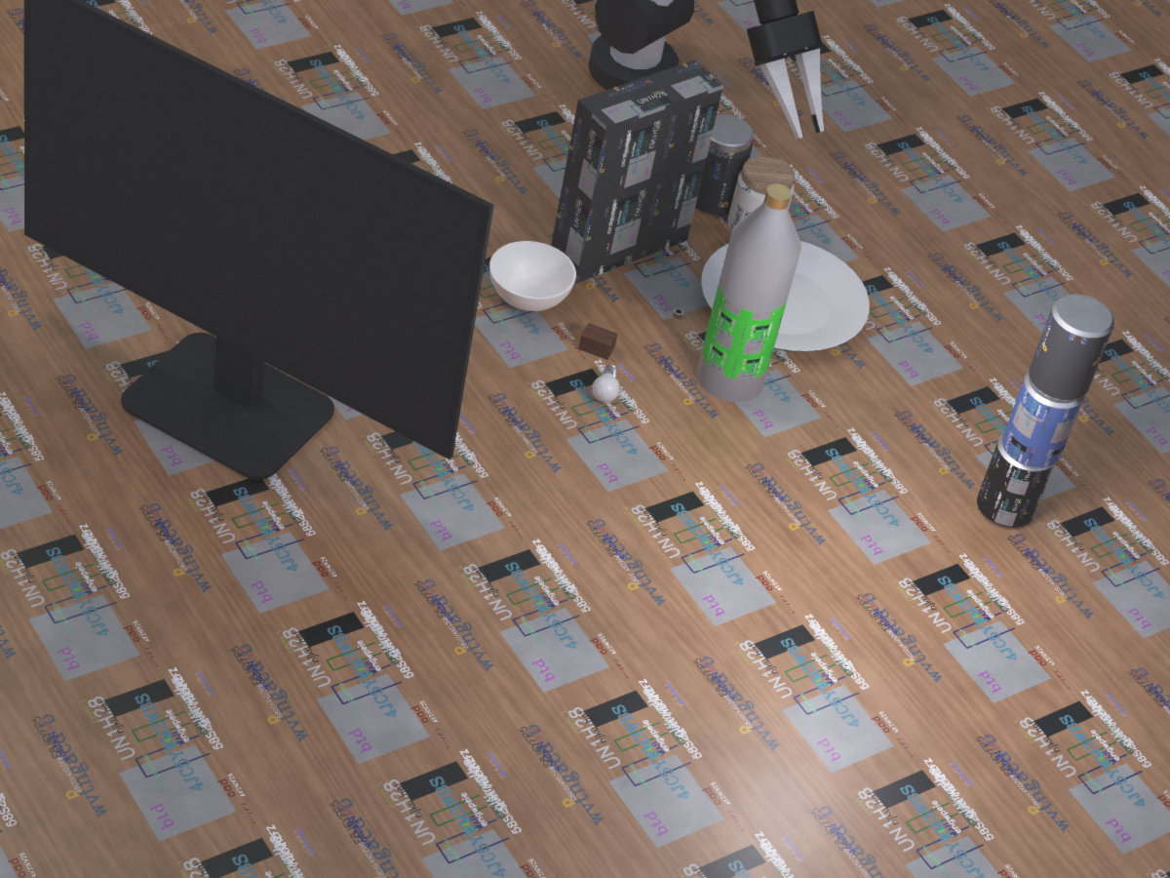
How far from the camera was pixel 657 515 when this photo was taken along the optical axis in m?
3.124

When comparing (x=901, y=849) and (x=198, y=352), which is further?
(x=198, y=352)

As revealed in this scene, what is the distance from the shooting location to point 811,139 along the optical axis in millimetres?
3704

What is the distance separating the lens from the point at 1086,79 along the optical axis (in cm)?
391.6

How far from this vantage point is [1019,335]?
3.466m

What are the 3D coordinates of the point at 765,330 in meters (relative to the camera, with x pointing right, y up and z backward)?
(0.225, 0.135, -3.207)

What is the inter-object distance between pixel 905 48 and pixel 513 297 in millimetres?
925

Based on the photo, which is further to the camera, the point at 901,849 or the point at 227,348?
the point at 227,348

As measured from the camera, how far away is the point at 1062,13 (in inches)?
158.85

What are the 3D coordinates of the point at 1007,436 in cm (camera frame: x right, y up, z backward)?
(51.1, 0.3, -312.0)

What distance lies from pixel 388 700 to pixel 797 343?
82.0 cm

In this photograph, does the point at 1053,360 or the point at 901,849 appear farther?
the point at 1053,360

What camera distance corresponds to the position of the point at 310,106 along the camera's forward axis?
3.584 metres

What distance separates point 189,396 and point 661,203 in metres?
0.692

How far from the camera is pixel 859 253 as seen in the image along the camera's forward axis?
11.609 feet

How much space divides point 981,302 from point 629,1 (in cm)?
64.9

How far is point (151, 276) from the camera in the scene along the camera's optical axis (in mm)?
3069
